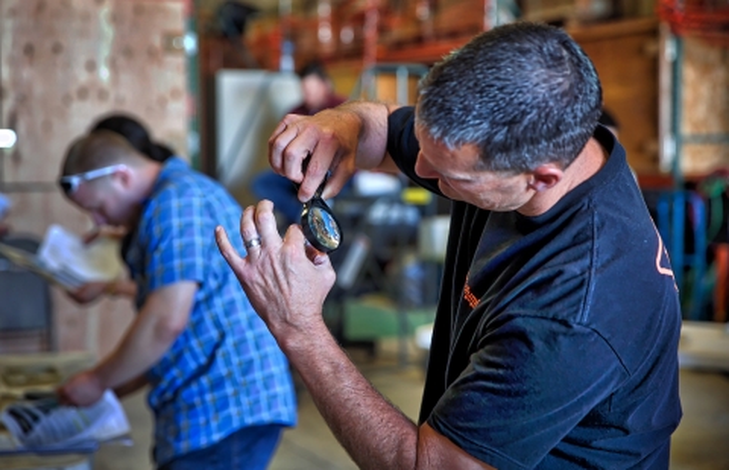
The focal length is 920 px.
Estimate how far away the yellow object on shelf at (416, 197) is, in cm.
687.9
